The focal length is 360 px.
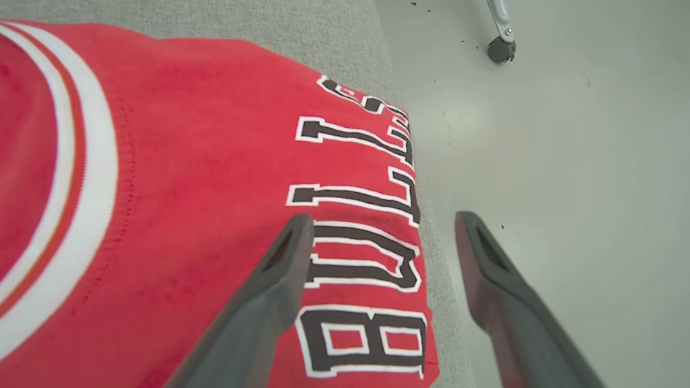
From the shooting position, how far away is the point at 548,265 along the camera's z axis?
30.91 inches

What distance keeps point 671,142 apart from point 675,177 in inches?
4.82

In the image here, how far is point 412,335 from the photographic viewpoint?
0.140m

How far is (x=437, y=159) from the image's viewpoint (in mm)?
785

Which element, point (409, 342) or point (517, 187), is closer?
point (409, 342)

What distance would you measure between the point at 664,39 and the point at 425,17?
0.994m

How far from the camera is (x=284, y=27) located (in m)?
0.236

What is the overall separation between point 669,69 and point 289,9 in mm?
1516

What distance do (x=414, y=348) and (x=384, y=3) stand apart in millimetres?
904

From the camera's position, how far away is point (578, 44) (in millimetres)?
1044

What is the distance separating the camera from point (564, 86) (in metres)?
0.976

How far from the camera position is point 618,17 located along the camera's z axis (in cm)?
110.7

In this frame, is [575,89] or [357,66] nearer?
[357,66]

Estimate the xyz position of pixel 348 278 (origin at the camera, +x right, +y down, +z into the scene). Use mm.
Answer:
(1, 32, 137)

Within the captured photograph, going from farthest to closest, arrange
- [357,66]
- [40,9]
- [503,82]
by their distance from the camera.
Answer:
[503,82] → [357,66] → [40,9]

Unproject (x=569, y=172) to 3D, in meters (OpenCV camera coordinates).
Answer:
(0.577, -0.054, 0.883)

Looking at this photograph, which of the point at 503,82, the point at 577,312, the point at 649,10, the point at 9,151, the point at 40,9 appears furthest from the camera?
the point at 649,10

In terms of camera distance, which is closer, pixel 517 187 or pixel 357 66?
pixel 357 66

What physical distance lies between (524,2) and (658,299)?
2.902ft

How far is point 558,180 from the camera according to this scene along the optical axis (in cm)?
86.5

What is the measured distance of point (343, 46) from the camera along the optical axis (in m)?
0.255

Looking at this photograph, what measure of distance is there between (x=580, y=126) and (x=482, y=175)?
0.385m

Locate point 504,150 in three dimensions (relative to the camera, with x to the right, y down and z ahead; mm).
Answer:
(386, -106, 847)
